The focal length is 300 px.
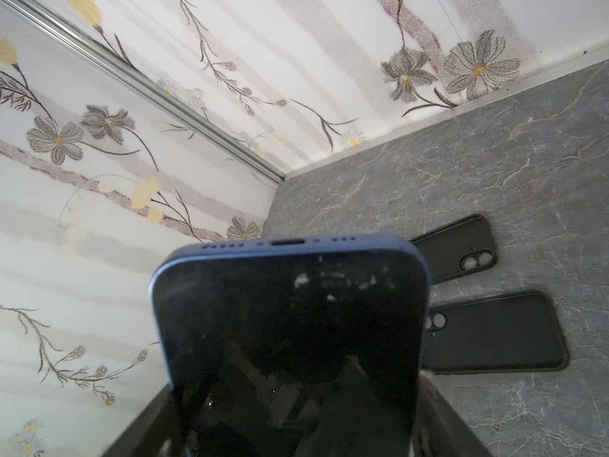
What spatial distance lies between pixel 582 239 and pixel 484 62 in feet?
0.95

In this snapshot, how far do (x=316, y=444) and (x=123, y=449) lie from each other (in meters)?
0.05

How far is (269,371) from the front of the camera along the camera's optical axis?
8.1cm

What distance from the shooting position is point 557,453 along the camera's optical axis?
0.27 meters

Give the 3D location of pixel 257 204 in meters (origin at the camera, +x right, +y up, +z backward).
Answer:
(-0.147, 0.070, -0.922)

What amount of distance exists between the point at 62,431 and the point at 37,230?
395mm

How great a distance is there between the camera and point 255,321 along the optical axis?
0.249 ft

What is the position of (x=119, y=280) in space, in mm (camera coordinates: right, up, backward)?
(-435, -115, -685)

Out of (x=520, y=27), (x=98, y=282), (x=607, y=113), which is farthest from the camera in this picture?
(x=98, y=282)

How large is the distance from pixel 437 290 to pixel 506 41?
1.117 ft

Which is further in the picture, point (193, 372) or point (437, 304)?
point (437, 304)

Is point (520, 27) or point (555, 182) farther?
point (520, 27)

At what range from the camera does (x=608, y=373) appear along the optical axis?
0.26 meters

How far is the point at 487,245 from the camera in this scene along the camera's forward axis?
0.38 m

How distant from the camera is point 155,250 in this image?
73.8 cm

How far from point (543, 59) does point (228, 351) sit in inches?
22.10

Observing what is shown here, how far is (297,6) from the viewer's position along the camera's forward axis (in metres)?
0.47

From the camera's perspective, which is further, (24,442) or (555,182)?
(24,442)

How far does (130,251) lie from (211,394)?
73.4 centimetres

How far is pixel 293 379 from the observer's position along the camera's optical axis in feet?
0.27

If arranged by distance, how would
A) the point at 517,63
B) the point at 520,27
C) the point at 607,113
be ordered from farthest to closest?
the point at 517,63
the point at 520,27
the point at 607,113

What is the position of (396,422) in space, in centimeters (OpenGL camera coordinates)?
(2.7, -5.3, -8.8)

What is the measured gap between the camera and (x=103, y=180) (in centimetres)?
67.8
